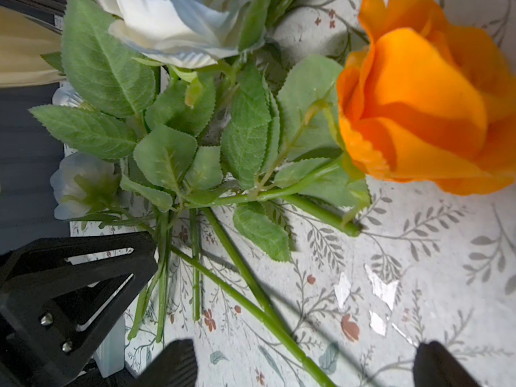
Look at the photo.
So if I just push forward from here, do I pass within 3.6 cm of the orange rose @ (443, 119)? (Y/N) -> N.
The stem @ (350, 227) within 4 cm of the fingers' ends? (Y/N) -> N.
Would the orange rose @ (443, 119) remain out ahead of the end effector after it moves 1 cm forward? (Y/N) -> Y.
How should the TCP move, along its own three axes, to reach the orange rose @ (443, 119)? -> 3.6 cm to the right, 5.8 cm up and 2.4 cm forward.
